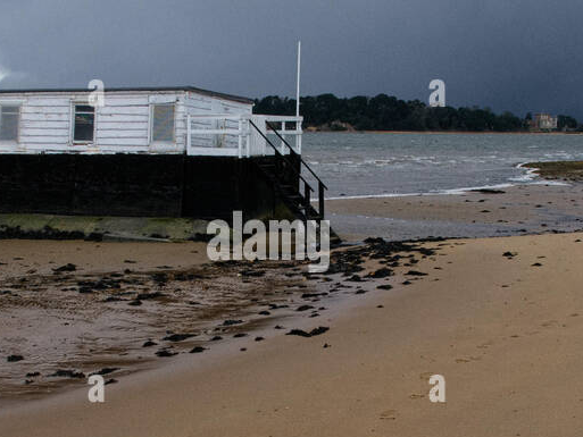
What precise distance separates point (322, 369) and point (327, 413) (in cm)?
190

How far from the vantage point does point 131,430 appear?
774cm

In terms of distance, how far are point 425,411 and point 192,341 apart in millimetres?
5278

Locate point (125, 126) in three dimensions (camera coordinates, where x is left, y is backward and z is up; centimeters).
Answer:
(470, -2764, 258)

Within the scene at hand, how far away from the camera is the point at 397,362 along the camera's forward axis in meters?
9.64

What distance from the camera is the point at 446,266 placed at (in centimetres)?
1747

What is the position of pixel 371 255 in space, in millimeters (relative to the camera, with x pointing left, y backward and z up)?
(-1707, -20940, -820)

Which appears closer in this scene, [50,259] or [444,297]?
[444,297]

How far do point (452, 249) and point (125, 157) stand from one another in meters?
11.0

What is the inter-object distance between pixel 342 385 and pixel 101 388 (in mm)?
2462

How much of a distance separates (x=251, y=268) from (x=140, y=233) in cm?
653

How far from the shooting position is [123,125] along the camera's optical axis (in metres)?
27.7

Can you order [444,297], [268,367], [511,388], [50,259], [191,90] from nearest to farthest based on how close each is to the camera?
1. [511,388]
2. [268,367]
3. [444,297]
4. [50,259]
5. [191,90]

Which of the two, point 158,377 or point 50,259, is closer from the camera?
point 158,377

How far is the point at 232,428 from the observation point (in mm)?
7500

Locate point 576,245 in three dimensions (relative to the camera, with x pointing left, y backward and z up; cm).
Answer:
(-530, -1821, -52)

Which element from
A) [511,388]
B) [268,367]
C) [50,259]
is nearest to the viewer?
[511,388]

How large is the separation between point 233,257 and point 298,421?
15.6m

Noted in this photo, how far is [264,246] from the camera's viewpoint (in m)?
24.6

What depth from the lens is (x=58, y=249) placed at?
2506 centimetres

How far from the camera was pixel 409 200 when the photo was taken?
40.6 metres

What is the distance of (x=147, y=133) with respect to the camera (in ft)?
89.6
